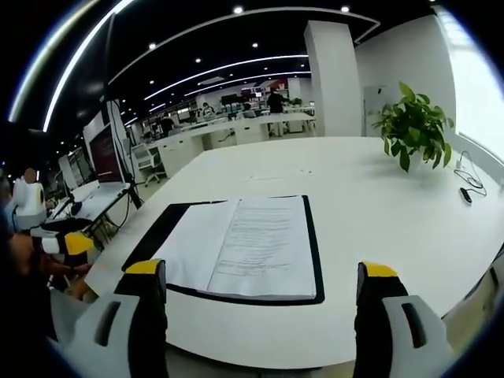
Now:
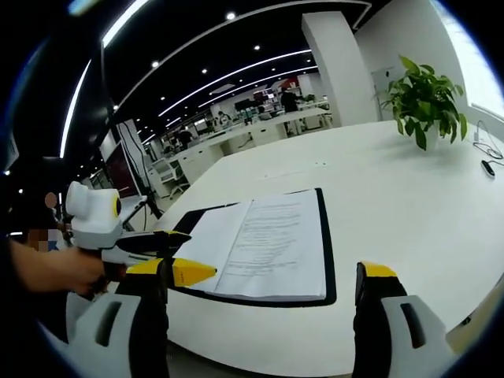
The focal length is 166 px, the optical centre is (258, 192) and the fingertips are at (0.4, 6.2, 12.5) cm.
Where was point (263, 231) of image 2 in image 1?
[252, 232]
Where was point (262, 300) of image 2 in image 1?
[256, 299]
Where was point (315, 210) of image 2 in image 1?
[302, 216]
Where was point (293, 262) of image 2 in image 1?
[284, 264]
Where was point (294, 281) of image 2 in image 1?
[286, 282]
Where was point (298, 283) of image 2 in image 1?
[290, 283]
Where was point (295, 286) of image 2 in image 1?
[287, 287]
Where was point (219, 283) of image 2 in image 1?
[211, 282]
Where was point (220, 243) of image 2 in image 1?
[208, 241]
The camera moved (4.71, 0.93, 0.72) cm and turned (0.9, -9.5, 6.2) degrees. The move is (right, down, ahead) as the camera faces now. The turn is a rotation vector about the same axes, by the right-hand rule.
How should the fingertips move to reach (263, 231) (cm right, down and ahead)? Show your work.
Same point in image 1: (252, 232)
Lens distortion: small
Without the rotation = (252, 232) rotated by (-0.9, 9.5, -6.2) degrees = (284, 234)
Disparity in x = 284 - 263 = 21 px
Pixels from centre = 284 - 258 = 26 px
Depth = (focal length * move right - pixels from centre * move ahead) / disparity = (166 * 4.71 - 26 * 0.72) / 21 = (781.86 - 18.72) / 21 = 763.14 / 21 = 36.3 cm
Right of the camera = (x - centre x) * depth / focal length = (263 - 258) * 36.3 / 166 = 1.1 cm
Down from the camera = (y - centre y) * depth / focal length = (231 - 192) * 36.3 / 166 = 8.5 cm
Offset = (right, down, depth) - fingertips = (1.1, 8.5, 36.3) - (0.4, 6.2, 12.5) = (0.7, 2.3, 23.8) cm
Between the fingers? no
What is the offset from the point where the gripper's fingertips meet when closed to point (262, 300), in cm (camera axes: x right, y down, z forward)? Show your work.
Same point in image 1: (256, 299)
Lens distortion: large, but it has little effect on this depth
Without the rotation = (256, 299) rotated by (-0.9, 9.5, -6.2) degrees = (296, 303)
Disparity in x = 296 - 262 = 34 px
Pixels from centre = 296 - 258 = 38 px
Depth = (focal length * move right - pixels from centre * move ahead) / disparity = (166 * 4.71 - 38 * 0.72) / 34 = (781.86 - 27.36) / 34 = 754.5 / 34 = 22.2 cm
Right of the camera ~ 0.6 cm
Down from the camera ~ 16.9 cm
Offset = (right, down, depth) - fingertips = (0.6, 16.9, 22.2) - (0.4, 6.2, 12.5) = (0.2, 10.7, 9.7) cm
Between the fingers? no
